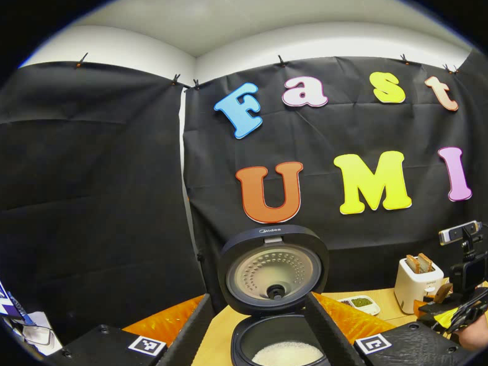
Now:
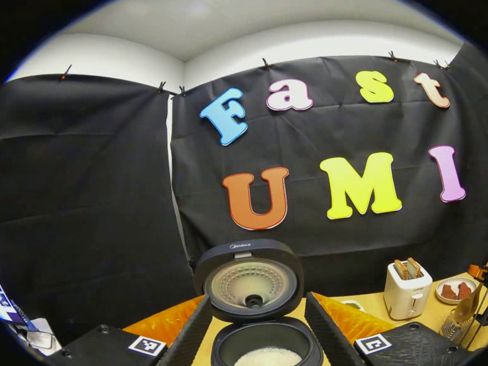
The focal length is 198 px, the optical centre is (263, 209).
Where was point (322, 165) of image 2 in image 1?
[335, 161]
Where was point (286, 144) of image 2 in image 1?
[301, 140]
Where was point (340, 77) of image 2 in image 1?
[354, 77]
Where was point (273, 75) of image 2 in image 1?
[289, 72]
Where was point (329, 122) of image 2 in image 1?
[343, 119]
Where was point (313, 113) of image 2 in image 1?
[328, 110]
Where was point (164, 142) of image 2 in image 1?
[176, 134]
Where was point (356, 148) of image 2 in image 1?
[369, 146]
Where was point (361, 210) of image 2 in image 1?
[373, 206]
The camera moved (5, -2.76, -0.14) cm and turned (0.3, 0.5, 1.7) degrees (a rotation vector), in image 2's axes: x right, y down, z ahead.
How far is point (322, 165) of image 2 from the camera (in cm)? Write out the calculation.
Same point in image 1: (335, 161)
Lens distortion: too large to triangulate
Estimated depth ≈ 78.7 cm
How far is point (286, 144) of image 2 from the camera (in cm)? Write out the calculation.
Same point in image 1: (301, 140)
Lens distortion: too large to triangulate
Estimated depth ≈ 84.1 cm
